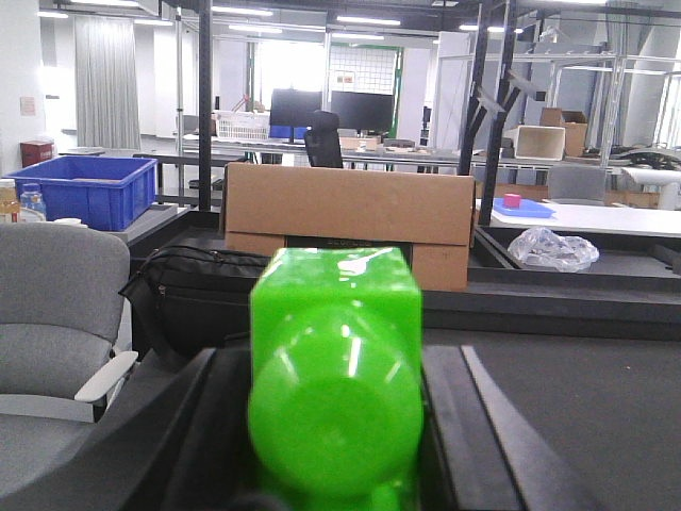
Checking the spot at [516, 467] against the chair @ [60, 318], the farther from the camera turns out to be the chair @ [60, 318].
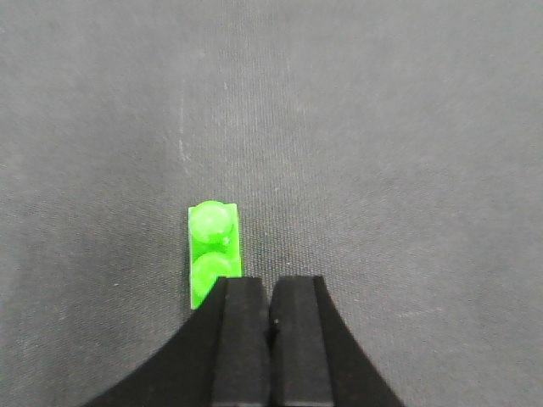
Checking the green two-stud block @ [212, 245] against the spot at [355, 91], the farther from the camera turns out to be the spot at [355, 91].
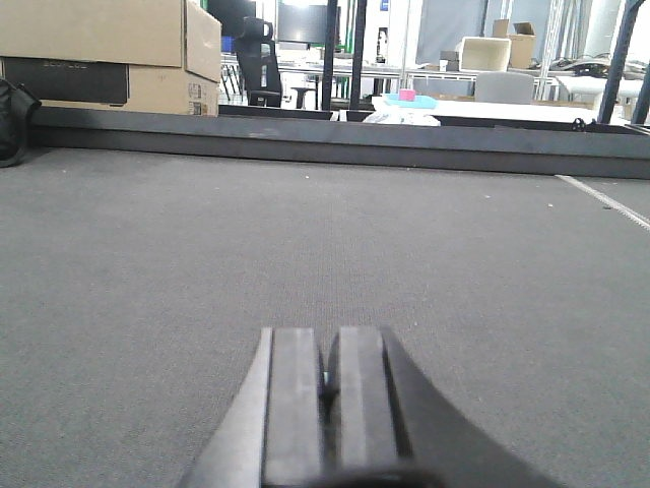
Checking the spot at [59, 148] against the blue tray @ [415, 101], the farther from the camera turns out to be the blue tray @ [415, 101].
